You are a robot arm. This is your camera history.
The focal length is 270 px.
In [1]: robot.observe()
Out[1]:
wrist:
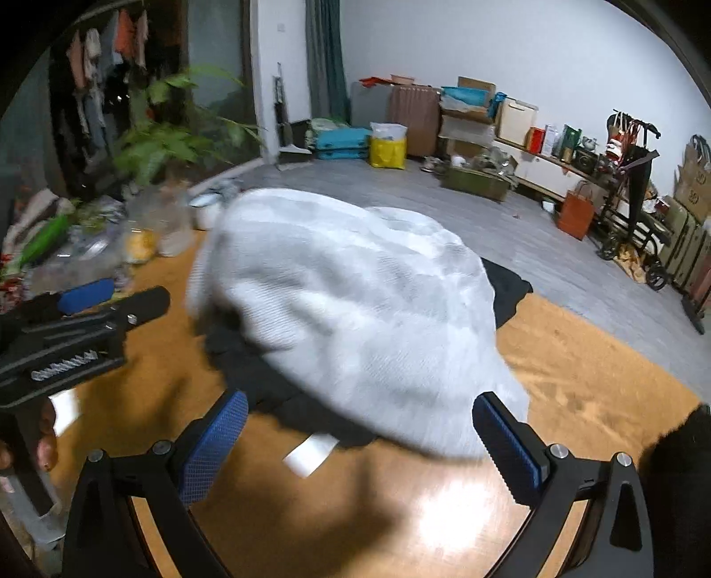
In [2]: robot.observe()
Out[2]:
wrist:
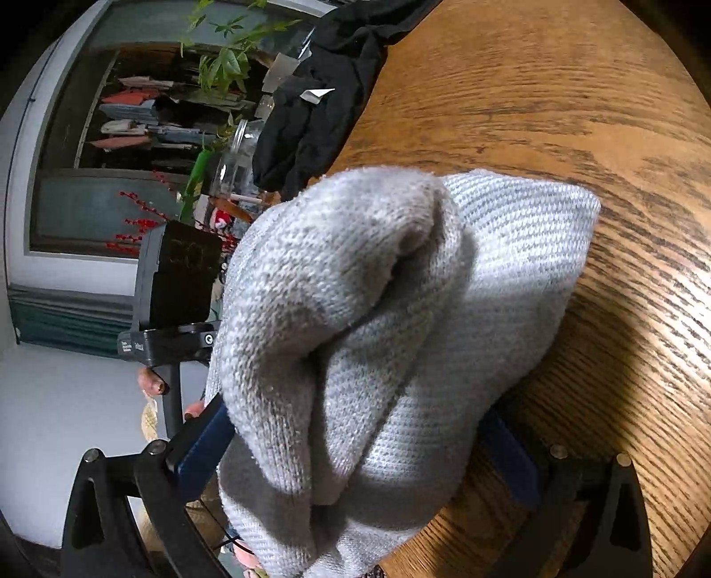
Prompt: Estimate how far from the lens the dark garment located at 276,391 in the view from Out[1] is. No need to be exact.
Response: About 0.20m.

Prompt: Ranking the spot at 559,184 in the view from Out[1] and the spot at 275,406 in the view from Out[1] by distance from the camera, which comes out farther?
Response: The spot at 559,184 in the view from Out[1], it's more distant.

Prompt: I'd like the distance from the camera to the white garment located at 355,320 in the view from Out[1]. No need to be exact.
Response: Depth: 0.20m.

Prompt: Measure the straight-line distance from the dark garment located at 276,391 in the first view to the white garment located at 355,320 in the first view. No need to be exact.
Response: I'd say 0.09m.

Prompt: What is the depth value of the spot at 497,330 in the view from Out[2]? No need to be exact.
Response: It's 0.08m away.

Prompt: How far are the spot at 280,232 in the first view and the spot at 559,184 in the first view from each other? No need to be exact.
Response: Around 2.08m, point to point.

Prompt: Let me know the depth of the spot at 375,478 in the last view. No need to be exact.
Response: About 0.08m from the camera.

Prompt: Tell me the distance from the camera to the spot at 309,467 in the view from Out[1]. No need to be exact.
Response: It's roughly 0.19m from the lens.

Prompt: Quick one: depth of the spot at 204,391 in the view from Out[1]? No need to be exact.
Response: Approximately 0.24m.

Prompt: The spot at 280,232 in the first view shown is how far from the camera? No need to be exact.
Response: Approximately 0.20m.

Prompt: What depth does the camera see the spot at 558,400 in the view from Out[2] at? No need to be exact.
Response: Approximately 0.08m.

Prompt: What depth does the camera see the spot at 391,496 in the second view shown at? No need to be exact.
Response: It's 0.08m away.

